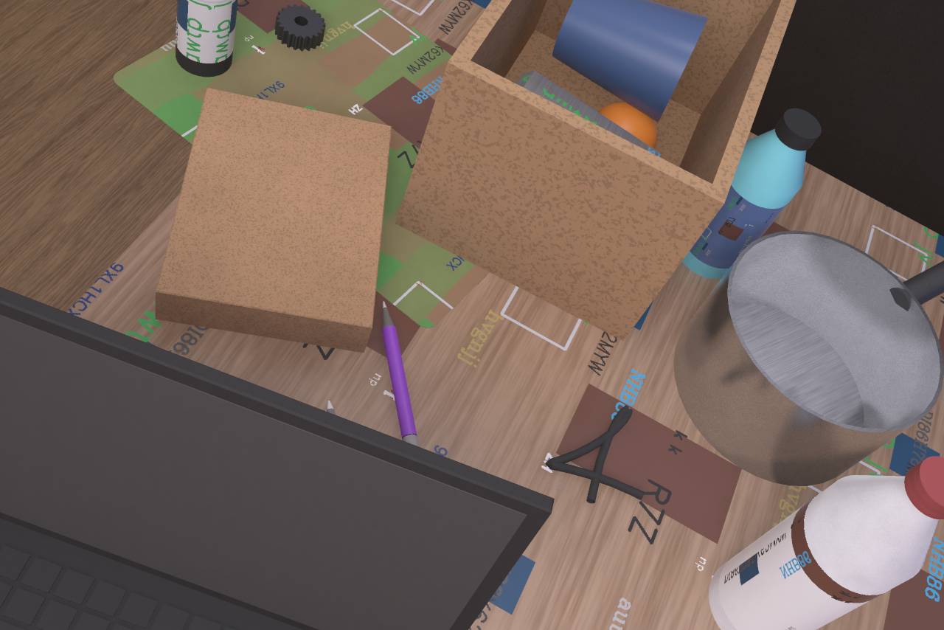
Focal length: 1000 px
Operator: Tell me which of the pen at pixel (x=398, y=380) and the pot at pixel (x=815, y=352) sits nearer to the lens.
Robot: The pen.
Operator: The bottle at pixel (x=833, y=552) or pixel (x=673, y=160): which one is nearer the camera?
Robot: The bottle at pixel (x=833, y=552).
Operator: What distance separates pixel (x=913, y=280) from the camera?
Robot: 76.3 centimetres.
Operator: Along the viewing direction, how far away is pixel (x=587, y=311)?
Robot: 76.9 centimetres.
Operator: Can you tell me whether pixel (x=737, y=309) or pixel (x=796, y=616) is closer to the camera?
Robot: Pixel (x=796, y=616).
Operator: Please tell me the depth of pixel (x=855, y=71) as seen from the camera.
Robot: 116.9 centimetres.
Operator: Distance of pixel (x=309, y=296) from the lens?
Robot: 68.2 centimetres.
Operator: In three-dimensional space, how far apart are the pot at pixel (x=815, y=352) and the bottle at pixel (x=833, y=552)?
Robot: 29.4 centimetres.
